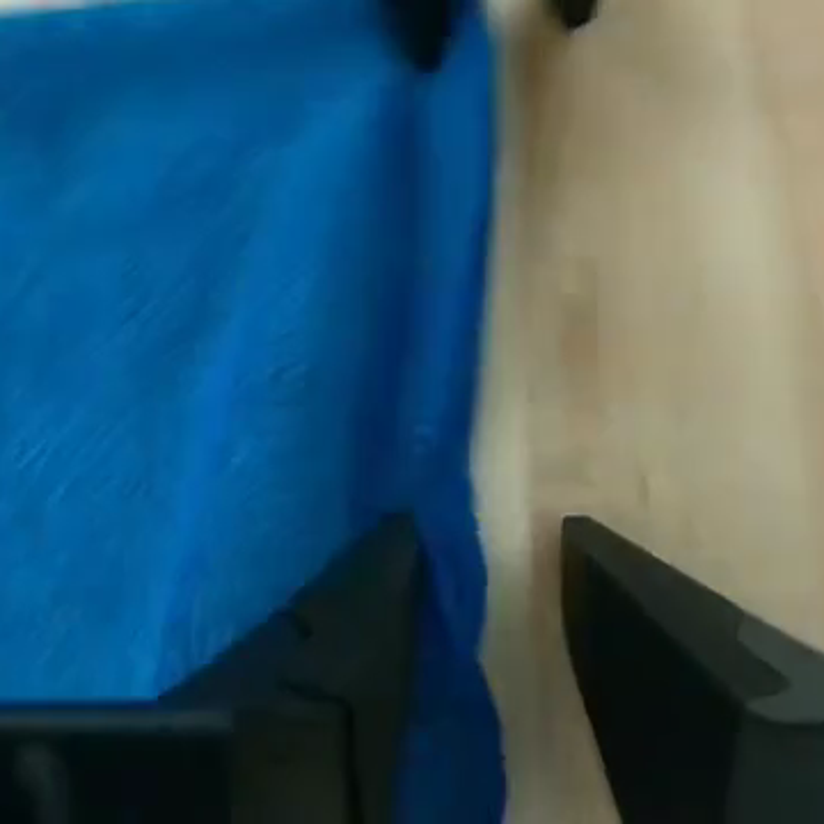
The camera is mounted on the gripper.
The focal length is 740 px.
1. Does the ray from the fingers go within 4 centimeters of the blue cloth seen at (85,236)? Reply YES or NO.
NO
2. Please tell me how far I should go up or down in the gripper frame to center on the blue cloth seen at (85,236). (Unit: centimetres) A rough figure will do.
4 up
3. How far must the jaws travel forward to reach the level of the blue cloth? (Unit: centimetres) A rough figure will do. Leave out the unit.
3
